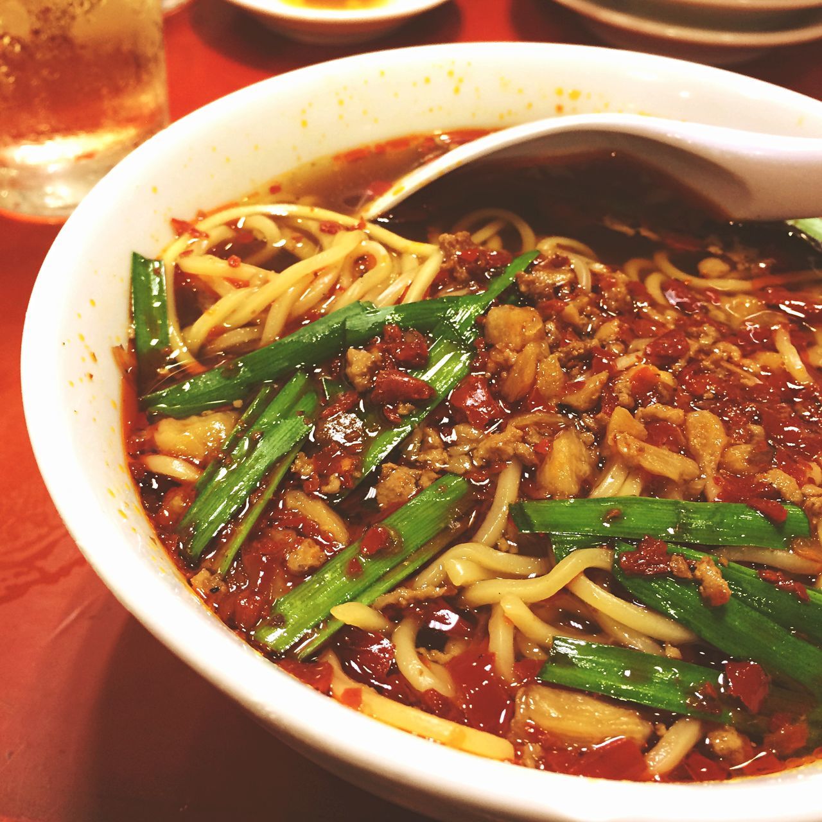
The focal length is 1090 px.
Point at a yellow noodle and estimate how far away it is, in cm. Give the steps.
Location: (419, 719)
Edge pixels: (332, 681), (511, 759)
Span in pixels = sqrt((511 - 332)^2 + (759 - 681)^2) = 195 px
Physical span ≈ 2.9 cm
Depth = focal length * physical span / span in pixels = 1090 * 2.9 / 195 = 16.2 cm
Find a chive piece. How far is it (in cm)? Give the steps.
Location: (322, 347)
Edge pixels: (144, 410), (535, 255)
Span in pixels = sqrt((535 - 144)^2 + (410 - 255)^2) = 421 px
Physical span ≈ 7.8 cm
Depth = focal length * physical span / span in pixels = 1090 * 7.8 / 421 = 20.2 cm
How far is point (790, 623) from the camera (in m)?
0.174
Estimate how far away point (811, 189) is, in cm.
22.7
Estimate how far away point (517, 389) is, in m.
0.201
